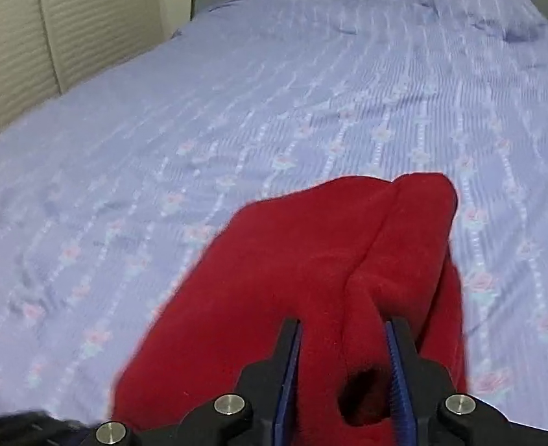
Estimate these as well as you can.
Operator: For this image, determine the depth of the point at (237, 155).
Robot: 19.4 inches
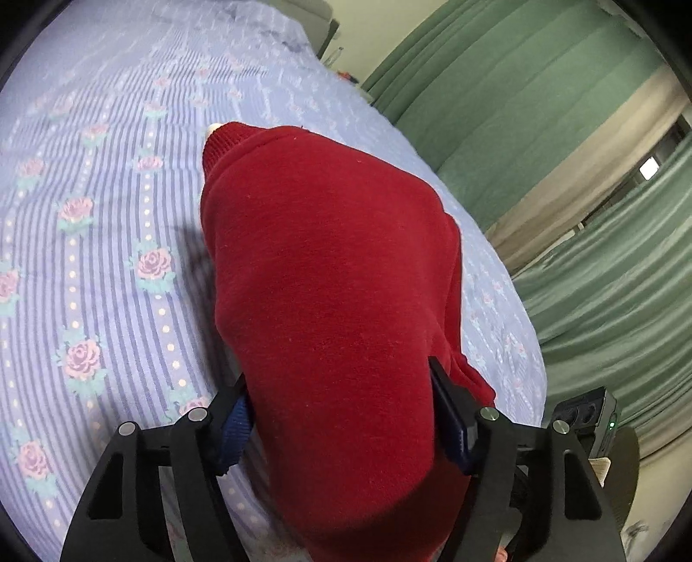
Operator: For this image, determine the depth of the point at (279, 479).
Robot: 3.2 inches
